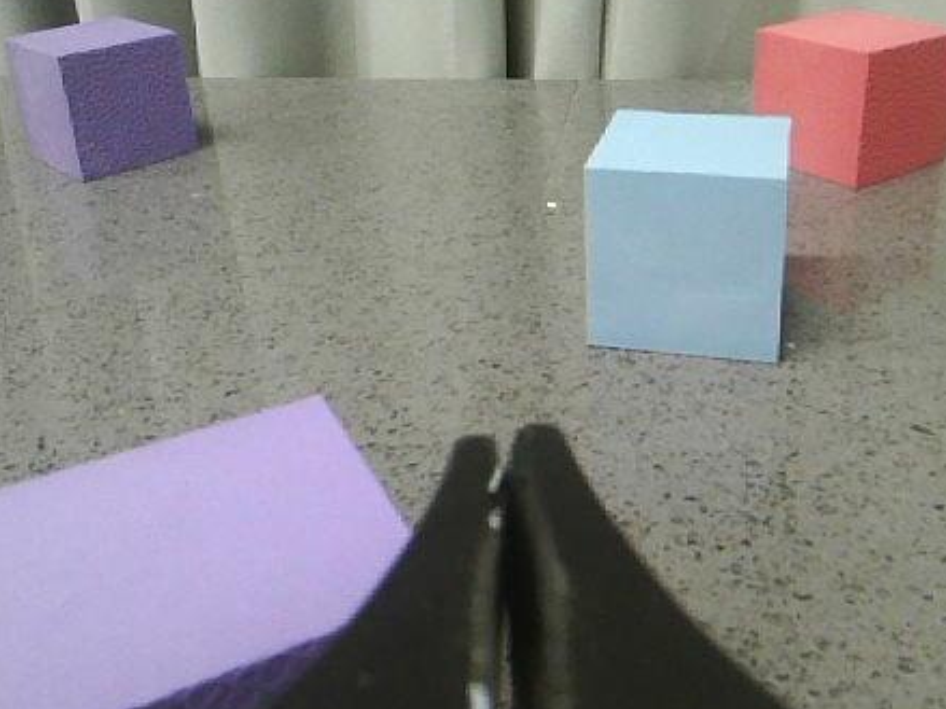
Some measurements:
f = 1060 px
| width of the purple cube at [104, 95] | 7.9 cm. |
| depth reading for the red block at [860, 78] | 43.7 cm. |
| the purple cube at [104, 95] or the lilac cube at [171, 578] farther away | The purple cube. |
